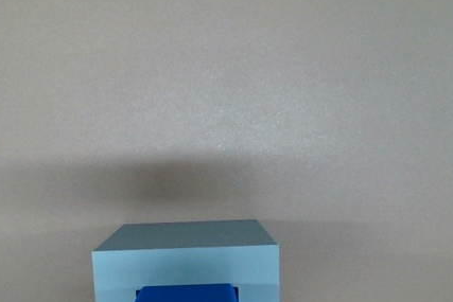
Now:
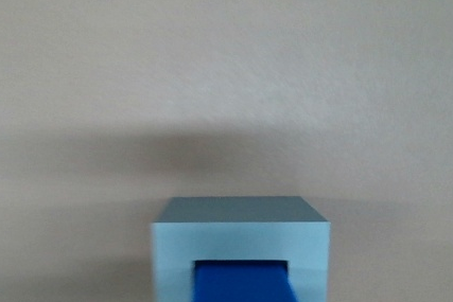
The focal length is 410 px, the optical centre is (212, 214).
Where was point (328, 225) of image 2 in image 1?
[277, 247]
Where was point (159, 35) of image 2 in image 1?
[105, 64]
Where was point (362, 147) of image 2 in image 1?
[314, 170]
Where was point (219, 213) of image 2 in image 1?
[164, 239]
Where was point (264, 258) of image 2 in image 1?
[210, 282]
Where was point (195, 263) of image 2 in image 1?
[138, 291]
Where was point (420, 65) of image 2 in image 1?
[365, 88]
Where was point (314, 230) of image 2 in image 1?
[263, 253]
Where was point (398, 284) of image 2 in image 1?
out of view
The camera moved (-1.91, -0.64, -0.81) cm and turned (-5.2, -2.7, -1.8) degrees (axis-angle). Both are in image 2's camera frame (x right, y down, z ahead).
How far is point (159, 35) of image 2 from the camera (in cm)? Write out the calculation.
In image 1: (105, 64)
Lens distortion: small
With the camera's turn undone = (105, 64) rotated by (5.2, 2.7, 1.8) degrees = (127, 19)
Parallax in x = 127 - 159 = -32 px
Pixels from centre = 127 - 212 = -85 px
Depth = (focal length * move right - pixels from centre * move ahead) / parallax = (410 * (-1.91) - (-85) * (-0.81)) / (-32) = (-783.1 - 68.85) / (-32) = -851.95 / (-32) = 26.6 cm
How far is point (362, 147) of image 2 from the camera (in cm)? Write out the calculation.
In image 1: (314, 170)
Lens distortion: small
With the camera's turn undone = (314, 170) rotated by (5.2, 2.7, 1.8) degrees = (338, 135)
Parallax in x = 338 - 362 = -24 px
Pixels from centre = 338 - 212 = 126 px
Depth = (focal length * move right - pixels from centre * move ahead) / parallax = (410 * (-1.91) - 126 * (-0.81)) / (-24) = (-783.1 - (-102.06)) / (-24) = -681.04 / (-24) = 28.4 cm
